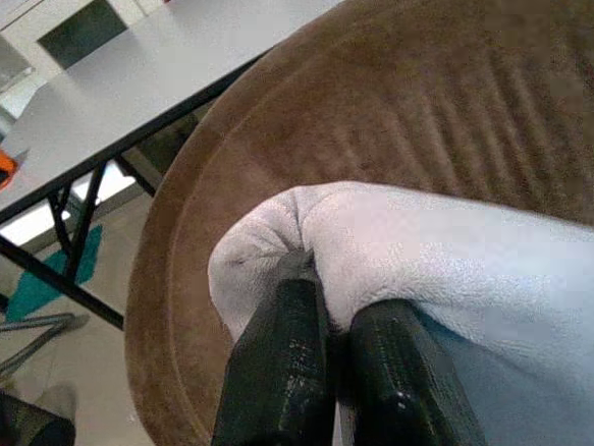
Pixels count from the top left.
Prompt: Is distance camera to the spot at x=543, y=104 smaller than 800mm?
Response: Yes

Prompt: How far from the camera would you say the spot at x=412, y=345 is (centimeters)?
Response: 6.2cm

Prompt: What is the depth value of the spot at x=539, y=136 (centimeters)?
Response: 47.0cm

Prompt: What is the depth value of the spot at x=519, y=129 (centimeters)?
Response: 47.2cm

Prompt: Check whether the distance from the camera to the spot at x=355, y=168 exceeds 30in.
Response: No

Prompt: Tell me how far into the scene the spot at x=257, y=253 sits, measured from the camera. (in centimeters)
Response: 11.3cm

